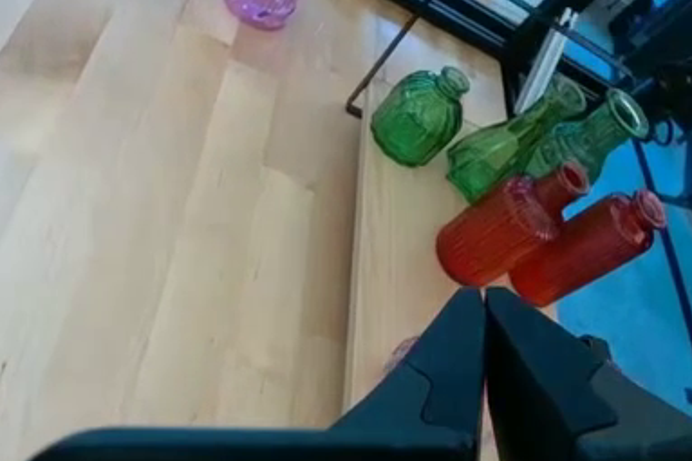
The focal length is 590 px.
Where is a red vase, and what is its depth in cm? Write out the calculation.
Position in the image: (609, 232)
Opposite edges: (572, 219), (603, 273)
Size in pixels = √((603 - 572)² + (273 - 219)²) = 62 px
Physical size ≈ 4.7 cm
Depth = focal length × physical size / size in pixels = 590 × 4.7 / 62 = 44.7 cm
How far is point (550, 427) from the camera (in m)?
0.067
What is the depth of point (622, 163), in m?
2.786
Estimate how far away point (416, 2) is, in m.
0.703
